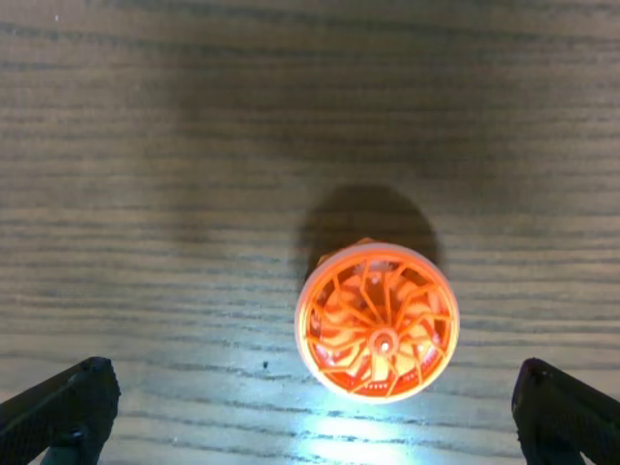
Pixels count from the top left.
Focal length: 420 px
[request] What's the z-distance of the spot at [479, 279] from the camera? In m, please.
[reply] 0.154
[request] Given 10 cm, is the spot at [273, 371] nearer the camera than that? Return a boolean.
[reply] False
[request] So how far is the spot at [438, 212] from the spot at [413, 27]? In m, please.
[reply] 0.065
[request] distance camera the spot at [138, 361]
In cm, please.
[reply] 16.0
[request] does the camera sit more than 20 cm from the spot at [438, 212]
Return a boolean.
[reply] False
